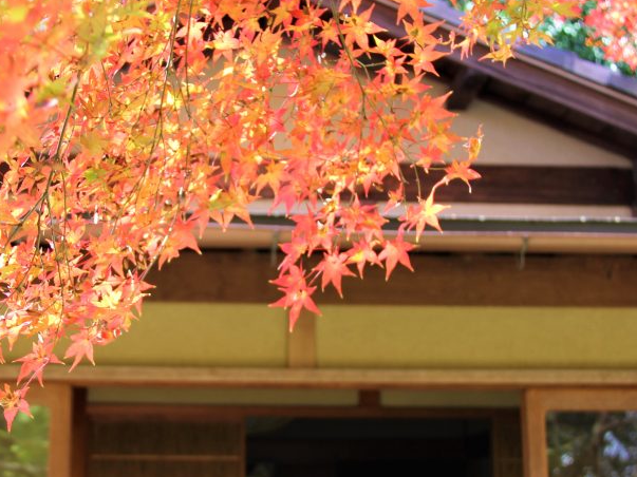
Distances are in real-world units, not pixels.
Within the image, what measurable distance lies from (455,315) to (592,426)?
791 mm

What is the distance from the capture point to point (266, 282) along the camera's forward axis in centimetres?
479

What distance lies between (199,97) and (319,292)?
7.24 ft

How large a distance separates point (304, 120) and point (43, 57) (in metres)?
1.36

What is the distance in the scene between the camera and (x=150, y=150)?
2.53 meters

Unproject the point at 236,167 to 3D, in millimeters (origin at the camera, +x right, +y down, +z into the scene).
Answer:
(-200, -173, 2666)

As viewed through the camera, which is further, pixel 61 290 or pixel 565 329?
pixel 565 329

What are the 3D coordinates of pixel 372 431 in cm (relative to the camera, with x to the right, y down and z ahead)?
(41, 149, 849)

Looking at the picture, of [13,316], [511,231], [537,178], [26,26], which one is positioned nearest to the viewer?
[26,26]

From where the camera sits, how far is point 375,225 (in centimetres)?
284

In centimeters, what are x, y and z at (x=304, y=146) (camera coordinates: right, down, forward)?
(-3, -23, 273)

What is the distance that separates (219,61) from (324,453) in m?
4.26

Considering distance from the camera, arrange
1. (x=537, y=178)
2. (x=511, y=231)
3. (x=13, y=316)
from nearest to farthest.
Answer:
(x=13, y=316), (x=511, y=231), (x=537, y=178)

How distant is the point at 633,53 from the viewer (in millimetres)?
11738

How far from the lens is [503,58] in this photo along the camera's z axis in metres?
2.73

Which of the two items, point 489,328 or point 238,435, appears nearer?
point 489,328

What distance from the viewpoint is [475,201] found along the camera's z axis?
5.45 m

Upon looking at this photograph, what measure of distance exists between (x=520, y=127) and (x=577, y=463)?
5.58ft

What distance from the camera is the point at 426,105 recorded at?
262cm

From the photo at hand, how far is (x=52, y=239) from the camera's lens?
7.97 feet

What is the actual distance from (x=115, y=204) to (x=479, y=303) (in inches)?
106

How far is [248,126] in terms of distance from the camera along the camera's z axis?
270cm
